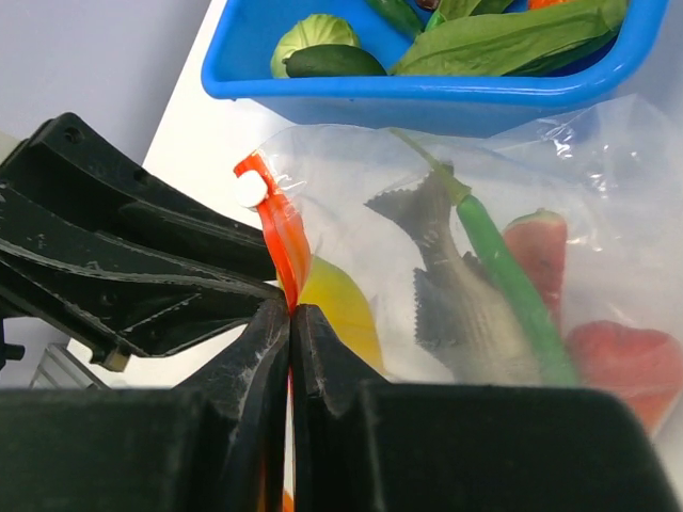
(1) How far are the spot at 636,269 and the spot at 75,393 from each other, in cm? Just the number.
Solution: 36.4
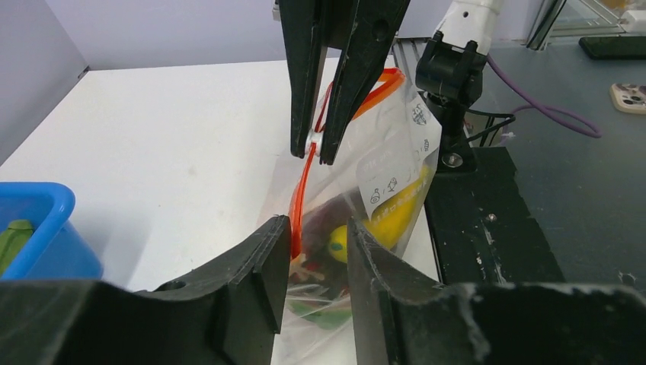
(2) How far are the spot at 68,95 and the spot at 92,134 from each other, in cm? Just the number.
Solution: 18.3
